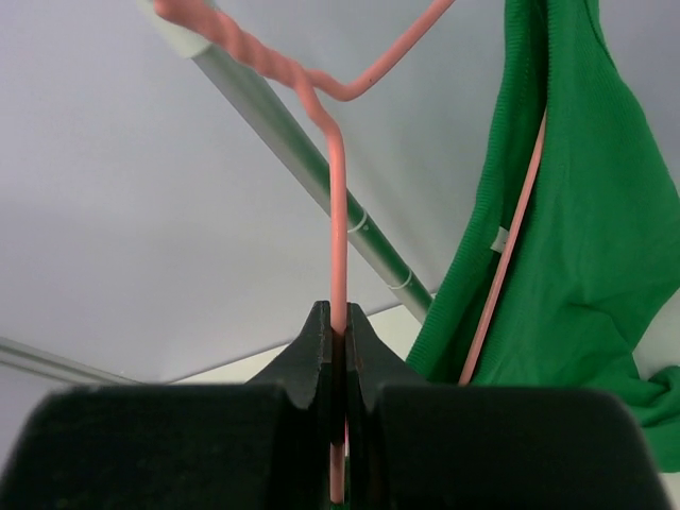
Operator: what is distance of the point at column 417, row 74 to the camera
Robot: Approx. 13.2 inches.
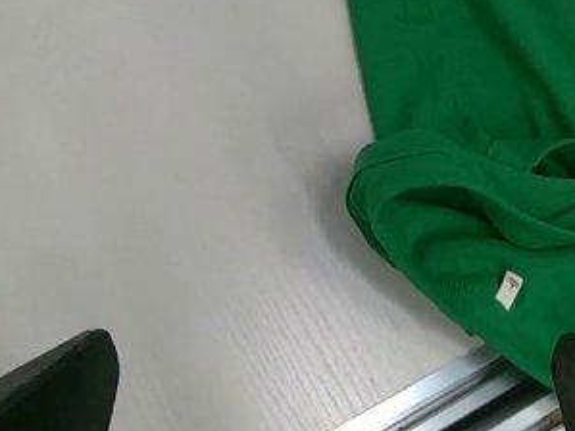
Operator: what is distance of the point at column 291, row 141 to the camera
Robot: Approx. 15.6 inches.
